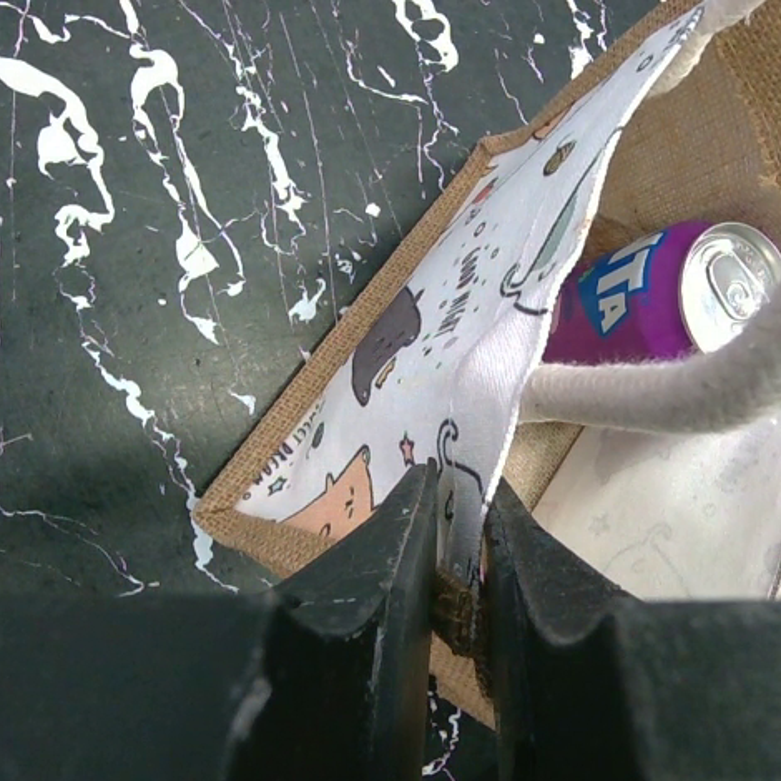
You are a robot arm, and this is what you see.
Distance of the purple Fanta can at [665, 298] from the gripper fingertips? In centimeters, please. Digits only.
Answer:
11.3
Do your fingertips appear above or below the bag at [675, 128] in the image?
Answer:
below
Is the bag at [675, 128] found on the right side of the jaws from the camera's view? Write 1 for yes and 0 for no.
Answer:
1
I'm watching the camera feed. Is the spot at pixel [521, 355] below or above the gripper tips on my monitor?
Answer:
above
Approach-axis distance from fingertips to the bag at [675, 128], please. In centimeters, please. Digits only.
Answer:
14.8
